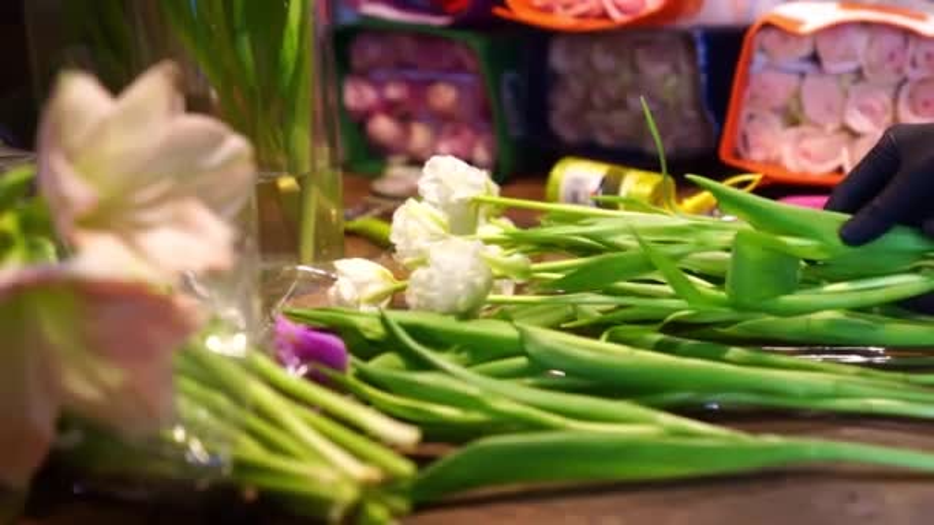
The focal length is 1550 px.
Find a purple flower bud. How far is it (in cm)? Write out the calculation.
Pixel: (308, 349)
Edge pixels: (274, 333), (346, 366)
Span in pixels = √((346 − 274)² + (366 − 333)²) = 79 px
Real span ≈ 6.0 cm
Depth = focal length × real span ÷ span in pixels = 1550 × 6.0 ÷ 79 = 117.7 cm
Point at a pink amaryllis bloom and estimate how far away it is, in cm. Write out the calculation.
Pixel: (142, 174)
Edge pixels: (48, 105), (232, 243)
Span in pixels = √((232 − 48)² + (243 − 105)²) = 230 px
Real span ≈ 14.0 cm
Depth = focal length × real span ÷ span in pixels = 1550 × 14.0 ÷ 230 = 94.3 cm
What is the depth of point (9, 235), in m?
0.970
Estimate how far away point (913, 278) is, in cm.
131.6
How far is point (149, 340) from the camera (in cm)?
92.2
